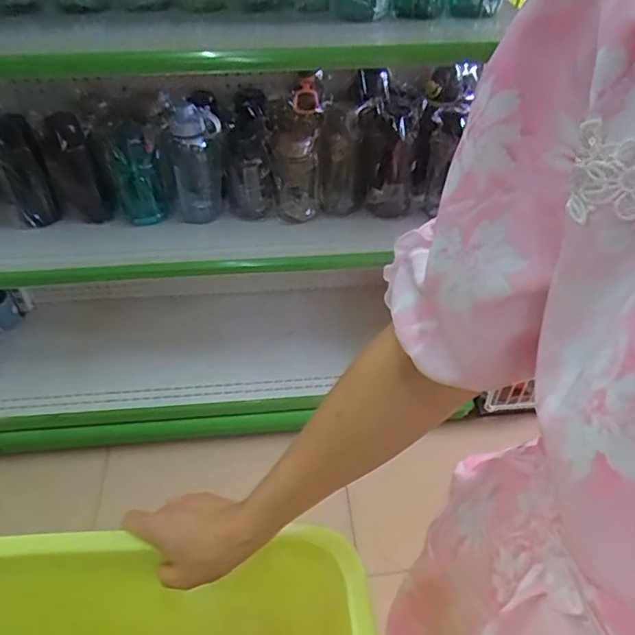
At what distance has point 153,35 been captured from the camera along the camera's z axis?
1.15 m

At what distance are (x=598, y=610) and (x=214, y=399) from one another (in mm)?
1181

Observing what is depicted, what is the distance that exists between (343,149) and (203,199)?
0.33 meters

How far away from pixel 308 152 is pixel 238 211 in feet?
0.72

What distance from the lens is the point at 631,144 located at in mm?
187

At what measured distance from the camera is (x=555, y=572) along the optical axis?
31.7 cm

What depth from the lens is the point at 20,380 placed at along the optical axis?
143.5 cm

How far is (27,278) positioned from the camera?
45.40 inches

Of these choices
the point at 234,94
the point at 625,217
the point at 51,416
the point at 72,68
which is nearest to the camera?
the point at 625,217

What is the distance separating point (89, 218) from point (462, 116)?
975 millimetres

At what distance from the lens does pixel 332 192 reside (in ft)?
3.90

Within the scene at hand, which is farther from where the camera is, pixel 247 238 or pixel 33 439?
pixel 33 439

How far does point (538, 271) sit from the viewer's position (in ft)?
0.80

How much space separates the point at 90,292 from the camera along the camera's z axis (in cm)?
164.9

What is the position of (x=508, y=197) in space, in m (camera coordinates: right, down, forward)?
(0.084, -0.053, 0.241)

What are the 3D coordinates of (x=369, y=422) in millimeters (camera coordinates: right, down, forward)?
(37, 74, 386)

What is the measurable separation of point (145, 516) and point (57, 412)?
1.03 meters

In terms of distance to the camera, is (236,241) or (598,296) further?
(236,241)

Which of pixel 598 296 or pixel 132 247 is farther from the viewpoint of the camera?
pixel 132 247

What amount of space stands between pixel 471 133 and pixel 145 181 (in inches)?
41.62

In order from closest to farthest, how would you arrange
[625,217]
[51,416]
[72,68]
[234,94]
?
[625,217], [72,68], [234,94], [51,416]

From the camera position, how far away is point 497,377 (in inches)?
12.04

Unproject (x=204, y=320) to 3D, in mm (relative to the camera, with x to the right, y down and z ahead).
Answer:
(-327, 9, 1574)
